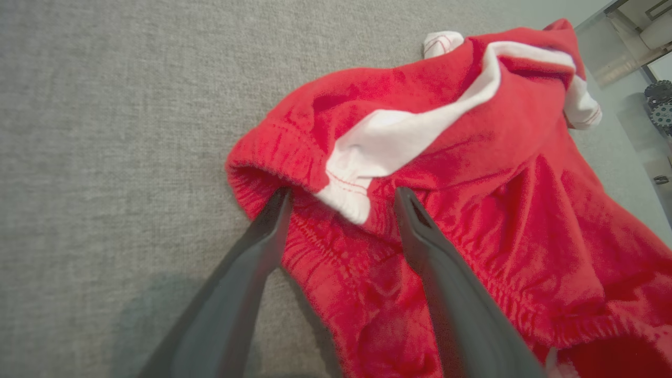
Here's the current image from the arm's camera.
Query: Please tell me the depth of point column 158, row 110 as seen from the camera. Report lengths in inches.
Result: 3.5 in from the camera.
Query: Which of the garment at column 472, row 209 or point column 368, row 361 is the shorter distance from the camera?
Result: Looks like point column 368, row 361.
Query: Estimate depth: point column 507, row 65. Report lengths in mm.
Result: 131 mm.
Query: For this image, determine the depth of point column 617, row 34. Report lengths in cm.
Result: It's 267.8 cm away.
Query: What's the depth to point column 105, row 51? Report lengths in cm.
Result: The depth is 8.9 cm.
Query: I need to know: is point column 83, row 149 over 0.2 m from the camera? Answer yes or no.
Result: No
